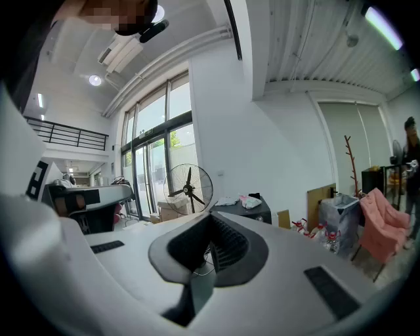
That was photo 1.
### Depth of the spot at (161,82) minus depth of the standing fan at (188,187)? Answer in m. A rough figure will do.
Around 1.4 m

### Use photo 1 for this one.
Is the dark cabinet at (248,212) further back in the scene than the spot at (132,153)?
No

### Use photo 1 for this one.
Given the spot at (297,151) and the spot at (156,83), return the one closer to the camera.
The spot at (297,151)

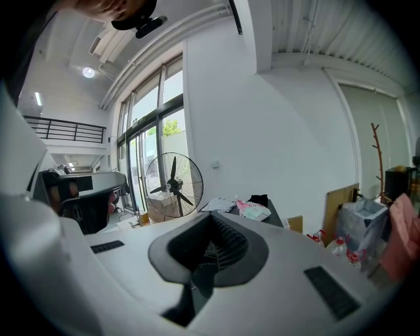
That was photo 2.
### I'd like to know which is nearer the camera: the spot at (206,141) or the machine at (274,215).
The machine at (274,215)

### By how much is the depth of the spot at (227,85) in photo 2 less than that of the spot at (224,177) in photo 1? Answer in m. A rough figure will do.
0.6 m

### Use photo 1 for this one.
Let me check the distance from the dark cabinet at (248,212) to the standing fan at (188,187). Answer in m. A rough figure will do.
Around 1.1 m

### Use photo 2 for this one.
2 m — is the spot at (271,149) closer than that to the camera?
Yes

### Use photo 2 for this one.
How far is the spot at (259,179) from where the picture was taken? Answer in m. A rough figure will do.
Around 1.2 m

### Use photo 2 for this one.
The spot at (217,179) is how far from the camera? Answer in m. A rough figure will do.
Around 1.4 m

